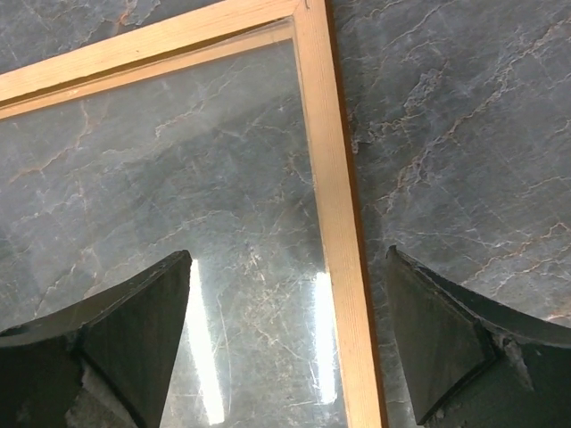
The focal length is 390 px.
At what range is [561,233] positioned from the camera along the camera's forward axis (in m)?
0.161

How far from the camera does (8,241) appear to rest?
26.6cm

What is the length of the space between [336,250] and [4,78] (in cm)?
21.4

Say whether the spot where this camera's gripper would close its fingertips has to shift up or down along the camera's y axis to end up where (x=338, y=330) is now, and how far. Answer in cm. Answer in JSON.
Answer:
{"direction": "down", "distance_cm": 4.1}

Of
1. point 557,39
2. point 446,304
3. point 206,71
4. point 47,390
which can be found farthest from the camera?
point 206,71

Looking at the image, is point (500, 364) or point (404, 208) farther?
point (404, 208)

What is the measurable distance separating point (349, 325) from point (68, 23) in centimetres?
23.7

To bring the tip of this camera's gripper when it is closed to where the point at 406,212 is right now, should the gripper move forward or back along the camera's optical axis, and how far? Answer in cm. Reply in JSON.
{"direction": "forward", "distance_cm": 3.1}

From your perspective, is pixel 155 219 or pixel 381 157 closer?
pixel 381 157

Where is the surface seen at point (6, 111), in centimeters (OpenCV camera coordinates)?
(-17.8, -6.5, 24.7)

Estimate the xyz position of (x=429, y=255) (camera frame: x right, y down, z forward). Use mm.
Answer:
(68, 19, 180)

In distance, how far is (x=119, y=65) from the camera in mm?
199

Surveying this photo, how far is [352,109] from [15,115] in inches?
8.62

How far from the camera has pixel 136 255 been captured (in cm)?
23.3

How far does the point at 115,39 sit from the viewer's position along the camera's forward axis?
19.8cm

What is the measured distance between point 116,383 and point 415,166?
14.7 cm

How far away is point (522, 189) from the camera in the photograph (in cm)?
16.4

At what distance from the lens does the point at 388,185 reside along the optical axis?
18.2 cm

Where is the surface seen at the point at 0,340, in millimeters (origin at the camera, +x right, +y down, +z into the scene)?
(-48, 21, 65)

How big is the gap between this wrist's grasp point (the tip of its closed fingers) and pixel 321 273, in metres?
0.053

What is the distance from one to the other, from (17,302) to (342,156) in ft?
0.822

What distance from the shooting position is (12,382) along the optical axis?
0.055 m

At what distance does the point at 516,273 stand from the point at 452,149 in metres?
0.062

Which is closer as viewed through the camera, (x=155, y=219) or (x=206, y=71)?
(x=206, y=71)

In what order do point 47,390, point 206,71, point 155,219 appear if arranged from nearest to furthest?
point 47,390 → point 206,71 → point 155,219

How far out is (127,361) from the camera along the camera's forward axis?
91mm

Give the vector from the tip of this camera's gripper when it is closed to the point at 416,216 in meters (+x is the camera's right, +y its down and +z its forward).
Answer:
(0.061, -0.016, 0.030)
